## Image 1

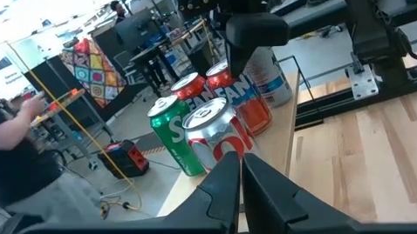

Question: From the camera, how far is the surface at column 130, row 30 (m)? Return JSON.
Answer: {"value_m": 4.10}

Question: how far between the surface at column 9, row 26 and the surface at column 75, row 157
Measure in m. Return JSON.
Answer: {"value_m": 2.25}

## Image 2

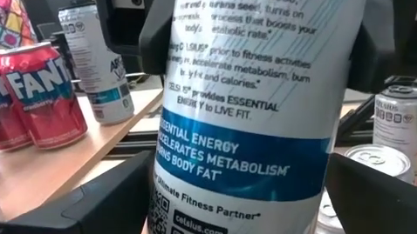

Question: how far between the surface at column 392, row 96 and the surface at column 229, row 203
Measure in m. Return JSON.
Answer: {"value_m": 0.32}

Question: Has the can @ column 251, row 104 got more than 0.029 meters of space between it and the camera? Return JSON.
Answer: {"value": true}

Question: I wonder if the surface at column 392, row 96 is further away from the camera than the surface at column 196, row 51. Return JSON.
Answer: {"value": true}

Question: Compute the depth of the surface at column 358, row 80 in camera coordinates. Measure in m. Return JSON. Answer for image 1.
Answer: {"value_m": 0.66}

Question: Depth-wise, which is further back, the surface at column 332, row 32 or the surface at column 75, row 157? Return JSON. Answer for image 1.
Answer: {"value": "surface at column 75, row 157"}

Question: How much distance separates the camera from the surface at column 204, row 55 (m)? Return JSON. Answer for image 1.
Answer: {"value_m": 4.51}

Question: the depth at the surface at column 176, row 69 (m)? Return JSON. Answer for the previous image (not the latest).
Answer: {"value_m": 4.98}

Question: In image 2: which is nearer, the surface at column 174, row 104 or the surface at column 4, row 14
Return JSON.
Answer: {"value": "surface at column 174, row 104"}

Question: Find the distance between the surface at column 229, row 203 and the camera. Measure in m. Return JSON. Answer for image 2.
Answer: {"value_m": 0.07}

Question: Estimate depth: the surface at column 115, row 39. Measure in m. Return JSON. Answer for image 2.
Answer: {"value_m": 0.15}

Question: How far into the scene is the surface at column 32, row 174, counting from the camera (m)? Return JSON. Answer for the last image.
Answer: {"value_m": 0.30}

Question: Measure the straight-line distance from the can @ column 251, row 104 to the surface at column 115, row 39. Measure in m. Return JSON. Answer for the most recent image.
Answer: {"value_m": 0.11}

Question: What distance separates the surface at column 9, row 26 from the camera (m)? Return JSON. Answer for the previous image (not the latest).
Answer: {"value_m": 4.33}

